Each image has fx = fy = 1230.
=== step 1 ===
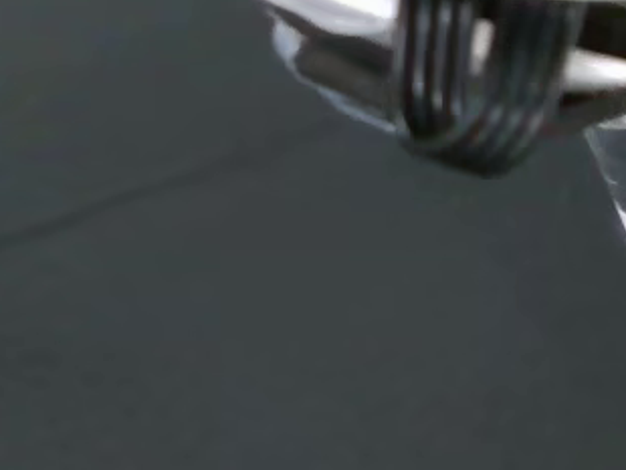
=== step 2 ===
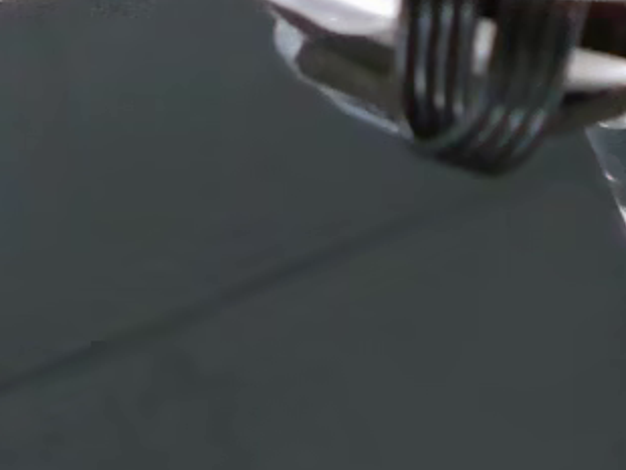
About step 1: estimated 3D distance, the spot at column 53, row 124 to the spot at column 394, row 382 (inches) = 9.1
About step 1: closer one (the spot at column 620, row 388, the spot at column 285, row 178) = spot at column 620, row 388
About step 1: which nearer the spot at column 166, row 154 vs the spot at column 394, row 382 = spot at column 394, row 382
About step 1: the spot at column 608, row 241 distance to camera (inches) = 19.7
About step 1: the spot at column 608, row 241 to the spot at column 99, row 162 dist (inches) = 9.1
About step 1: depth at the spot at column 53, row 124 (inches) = 23.3
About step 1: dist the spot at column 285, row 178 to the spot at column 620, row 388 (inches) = 7.1
